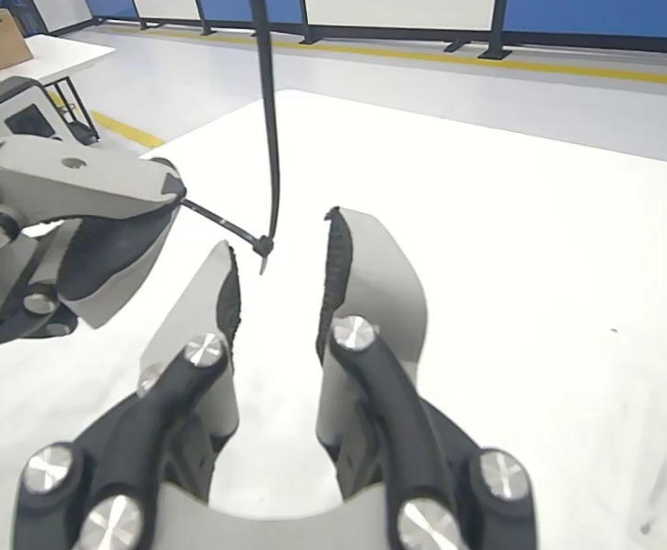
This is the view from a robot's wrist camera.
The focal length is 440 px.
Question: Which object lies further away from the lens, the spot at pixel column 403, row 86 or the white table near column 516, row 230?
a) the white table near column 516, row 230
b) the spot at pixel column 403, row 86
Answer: b) the spot at pixel column 403, row 86

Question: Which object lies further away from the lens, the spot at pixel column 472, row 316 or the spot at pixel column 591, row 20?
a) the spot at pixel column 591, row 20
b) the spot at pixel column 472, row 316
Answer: a) the spot at pixel column 591, row 20

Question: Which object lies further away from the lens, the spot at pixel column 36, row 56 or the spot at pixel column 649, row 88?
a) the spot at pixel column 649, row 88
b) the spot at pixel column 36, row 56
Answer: a) the spot at pixel column 649, row 88

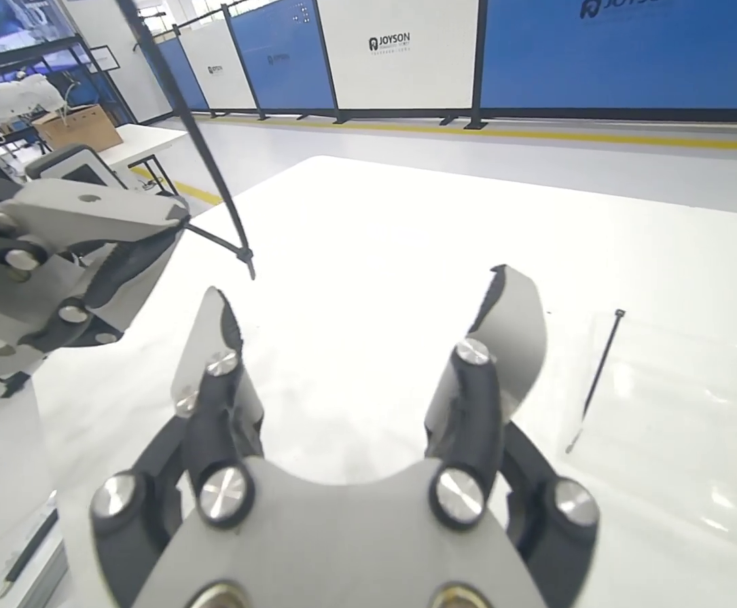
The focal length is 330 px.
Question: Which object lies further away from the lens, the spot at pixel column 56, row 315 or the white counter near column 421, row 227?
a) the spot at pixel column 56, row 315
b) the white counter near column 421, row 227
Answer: b) the white counter near column 421, row 227

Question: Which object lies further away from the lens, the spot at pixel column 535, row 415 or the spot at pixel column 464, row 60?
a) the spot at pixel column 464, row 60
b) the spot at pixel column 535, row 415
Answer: a) the spot at pixel column 464, row 60

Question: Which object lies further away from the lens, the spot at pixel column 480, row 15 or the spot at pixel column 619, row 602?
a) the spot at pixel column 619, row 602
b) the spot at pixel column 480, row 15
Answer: b) the spot at pixel column 480, row 15

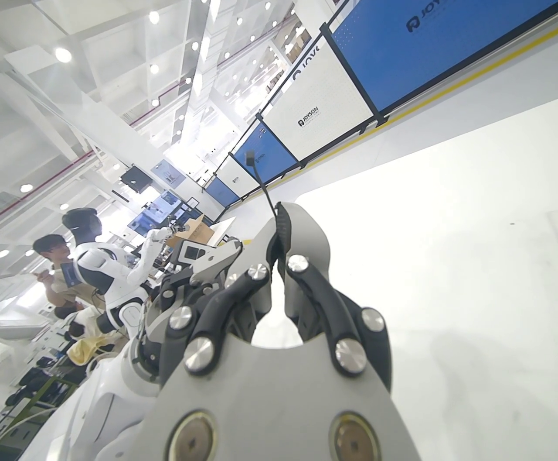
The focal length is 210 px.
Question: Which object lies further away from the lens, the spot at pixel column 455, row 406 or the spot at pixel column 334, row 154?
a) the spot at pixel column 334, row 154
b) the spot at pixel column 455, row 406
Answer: a) the spot at pixel column 334, row 154

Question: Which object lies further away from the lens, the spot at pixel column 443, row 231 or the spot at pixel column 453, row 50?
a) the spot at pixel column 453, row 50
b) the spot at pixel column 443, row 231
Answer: a) the spot at pixel column 453, row 50

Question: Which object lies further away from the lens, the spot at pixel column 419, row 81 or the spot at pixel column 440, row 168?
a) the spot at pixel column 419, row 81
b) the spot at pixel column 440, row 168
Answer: a) the spot at pixel column 419, row 81

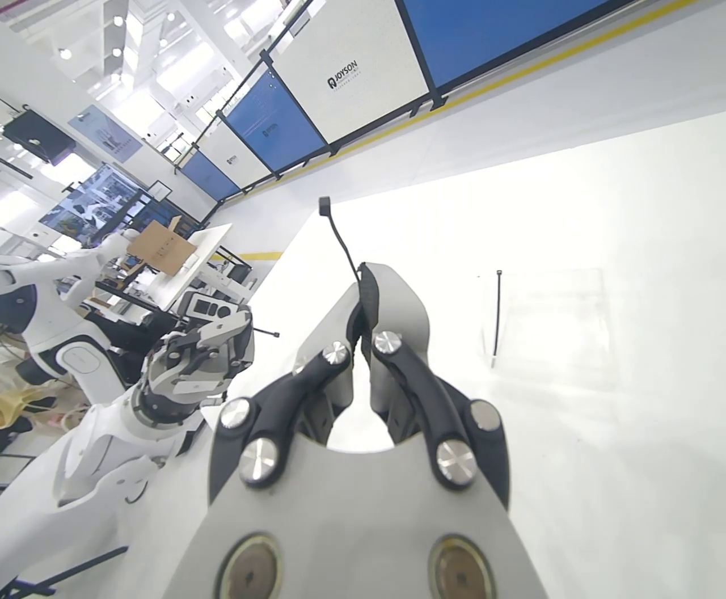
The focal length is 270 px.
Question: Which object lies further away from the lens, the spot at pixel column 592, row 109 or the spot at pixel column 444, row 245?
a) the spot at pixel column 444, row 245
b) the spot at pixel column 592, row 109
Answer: b) the spot at pixel column 592, row 109

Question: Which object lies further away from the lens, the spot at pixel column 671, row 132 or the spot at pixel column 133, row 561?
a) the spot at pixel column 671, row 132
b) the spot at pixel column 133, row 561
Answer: b) the spot at pixel column 133, row 561

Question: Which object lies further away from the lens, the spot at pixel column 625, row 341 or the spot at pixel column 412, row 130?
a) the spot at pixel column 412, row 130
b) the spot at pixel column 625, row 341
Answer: a) the spot at pixel column 412, row 130

